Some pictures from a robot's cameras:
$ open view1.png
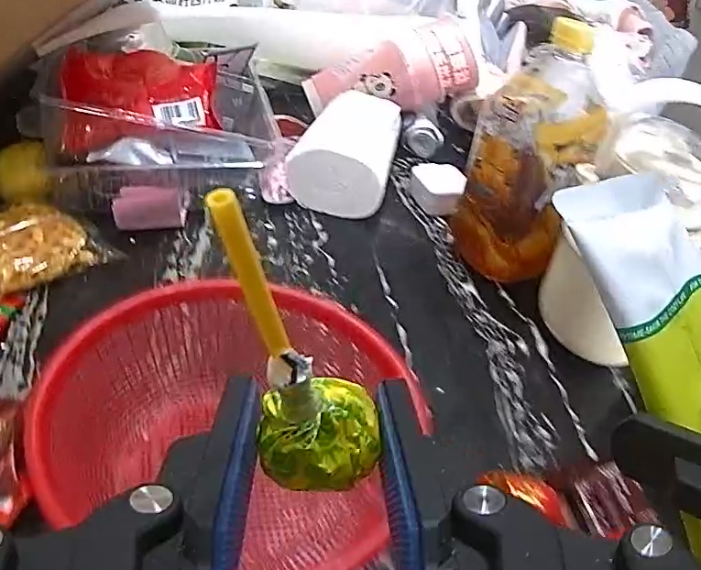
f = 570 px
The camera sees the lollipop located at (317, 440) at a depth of 10.4 cm.
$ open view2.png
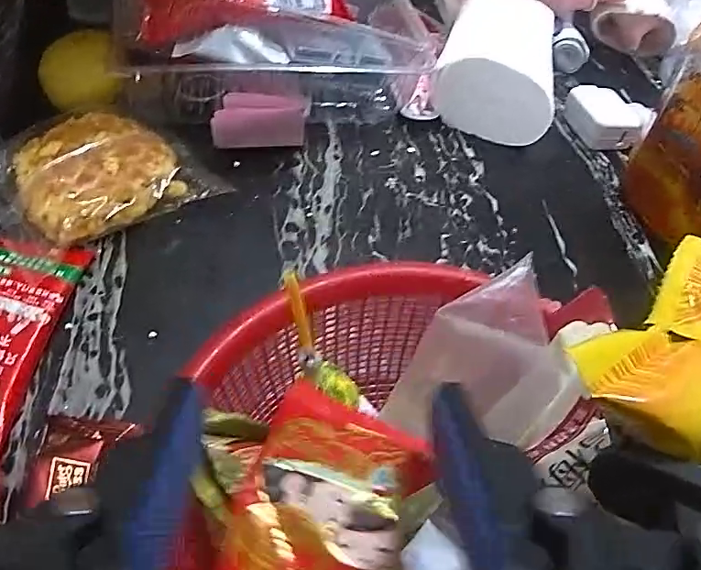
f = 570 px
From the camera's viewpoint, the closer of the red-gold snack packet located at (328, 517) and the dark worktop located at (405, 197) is the red-gold snack packet.
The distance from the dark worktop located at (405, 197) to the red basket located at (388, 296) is 12.1 cm.
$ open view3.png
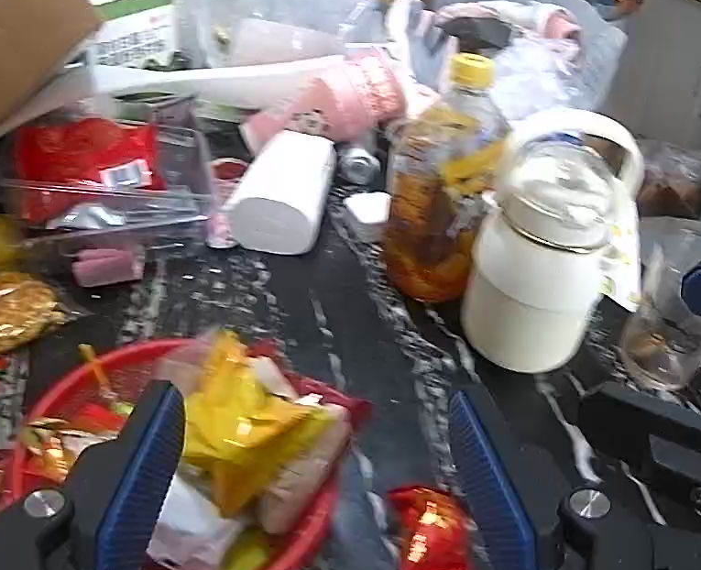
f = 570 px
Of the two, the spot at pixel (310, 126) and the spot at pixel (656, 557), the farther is the spot at pixel (310, 126).
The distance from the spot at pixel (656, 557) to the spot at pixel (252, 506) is 23.9 cm.
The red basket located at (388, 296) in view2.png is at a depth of 20.9 cm.
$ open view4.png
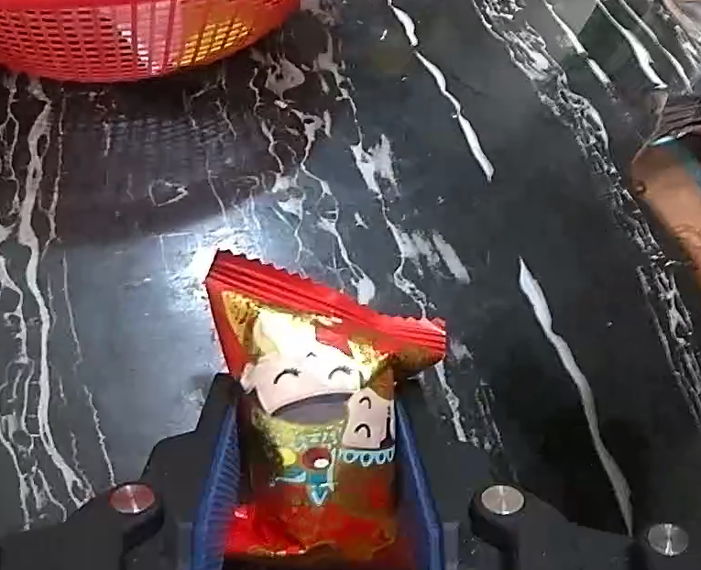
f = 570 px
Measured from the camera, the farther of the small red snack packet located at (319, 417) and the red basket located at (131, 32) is the red basket.
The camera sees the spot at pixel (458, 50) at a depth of 22.0 cm.
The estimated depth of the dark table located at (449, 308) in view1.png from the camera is 40.0 cm.
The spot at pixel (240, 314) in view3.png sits 44.7 cm from the camera.
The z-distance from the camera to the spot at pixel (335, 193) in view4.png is 16.7 cm.
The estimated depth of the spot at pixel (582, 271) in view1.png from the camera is 33.9 cm.
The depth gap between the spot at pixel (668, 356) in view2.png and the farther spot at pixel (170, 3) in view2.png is 17.4 cm.
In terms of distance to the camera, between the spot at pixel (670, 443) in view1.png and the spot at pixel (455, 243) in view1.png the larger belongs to the spot at pixel (455, 243) in view1.png.
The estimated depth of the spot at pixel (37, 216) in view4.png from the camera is 13.8 cm.
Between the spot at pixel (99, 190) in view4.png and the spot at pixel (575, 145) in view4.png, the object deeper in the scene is the spot at pixel (575, 145) in view4.png.
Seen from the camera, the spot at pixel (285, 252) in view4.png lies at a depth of 15.3 cm.
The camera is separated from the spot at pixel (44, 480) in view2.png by 17.5 cm.
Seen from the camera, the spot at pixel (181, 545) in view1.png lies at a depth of 7.4 cm.
